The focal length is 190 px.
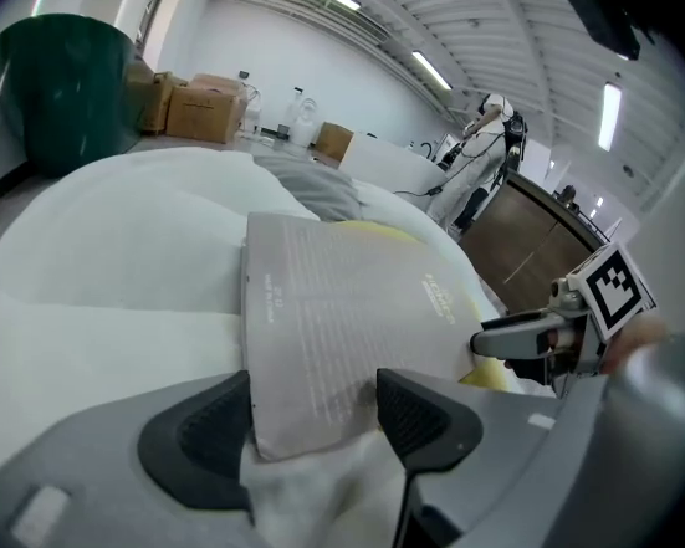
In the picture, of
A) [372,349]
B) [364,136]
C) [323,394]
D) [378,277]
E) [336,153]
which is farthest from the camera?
[336,153]

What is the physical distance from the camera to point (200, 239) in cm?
13.6

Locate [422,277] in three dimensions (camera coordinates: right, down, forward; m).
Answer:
(0.066, 0.003, 0.151)

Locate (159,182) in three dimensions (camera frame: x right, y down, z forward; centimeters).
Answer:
(-23.3, -12.6, 16.3)

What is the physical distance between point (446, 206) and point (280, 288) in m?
1.76

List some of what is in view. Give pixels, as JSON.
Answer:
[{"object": "green tub", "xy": [66, 85]}]

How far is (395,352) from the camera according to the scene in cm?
11.0

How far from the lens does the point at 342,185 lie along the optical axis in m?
0.46

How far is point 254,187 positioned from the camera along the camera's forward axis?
0.875 feet

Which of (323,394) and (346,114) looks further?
(346,114)

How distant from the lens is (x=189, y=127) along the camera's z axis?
990mm

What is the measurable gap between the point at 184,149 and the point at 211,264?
0.32 meters

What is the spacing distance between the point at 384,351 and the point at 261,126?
162.18 inches

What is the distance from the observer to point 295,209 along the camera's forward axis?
0.29 metres

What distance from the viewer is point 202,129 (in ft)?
3.46

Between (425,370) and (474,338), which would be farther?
(474,338)

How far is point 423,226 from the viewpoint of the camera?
43.5 cm

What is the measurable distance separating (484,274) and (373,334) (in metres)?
1.19
